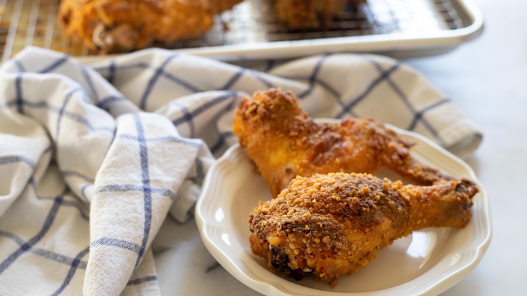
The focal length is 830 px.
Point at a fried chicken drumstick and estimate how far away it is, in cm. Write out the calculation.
Position in the image: (348, 219)
Endpoints: (249, 240), (476, 191)
Span in the image = sqrt((476 - 249)^2 + (240 - 191)^2) = 232 px
Actual span: about 12.5 cm
Distance = focal length * actual span / span in the image = 830 * 12.5 / 232 = 44.7 cm
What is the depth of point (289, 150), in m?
0.508
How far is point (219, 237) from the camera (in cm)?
48.0
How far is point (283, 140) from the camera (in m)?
0.510
